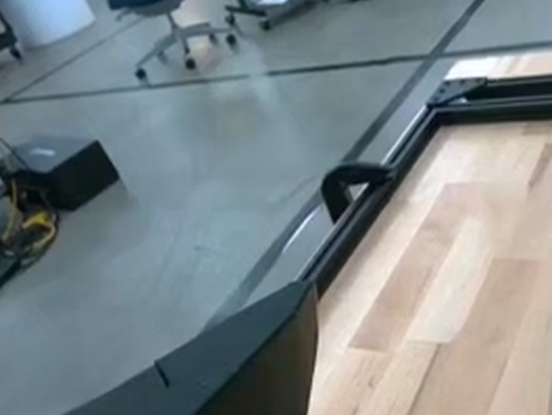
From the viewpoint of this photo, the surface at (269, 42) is 466 centimetres away.
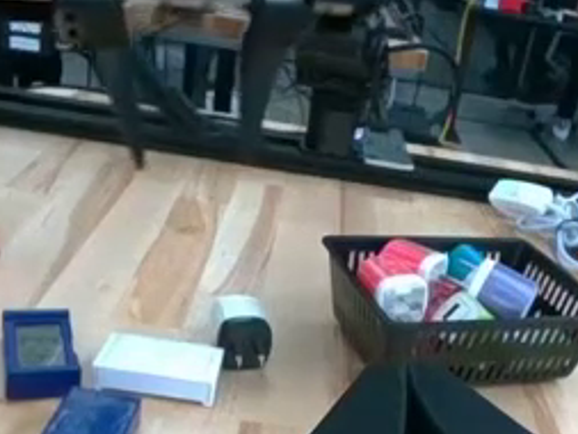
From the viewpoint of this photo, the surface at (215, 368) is 39 centimetres away.
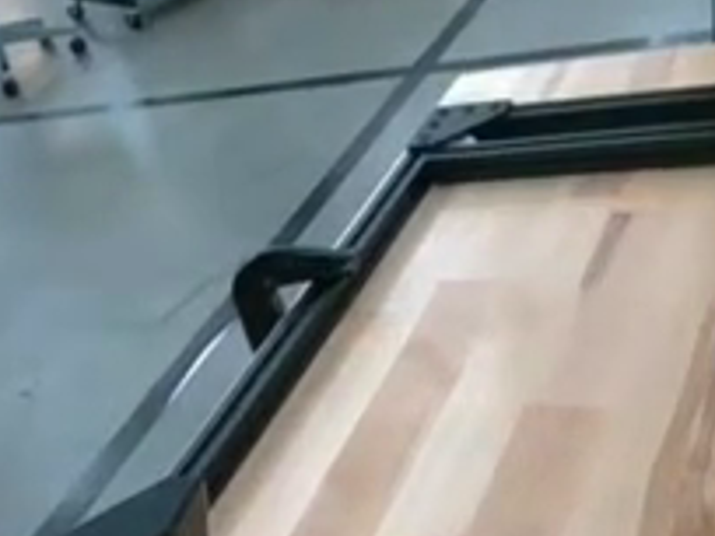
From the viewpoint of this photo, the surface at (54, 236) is 332 centimetres away.
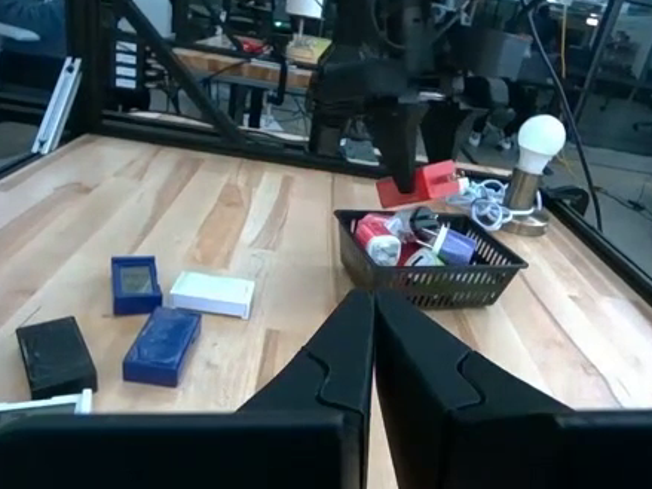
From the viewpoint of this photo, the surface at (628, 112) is 412 centimetres away.
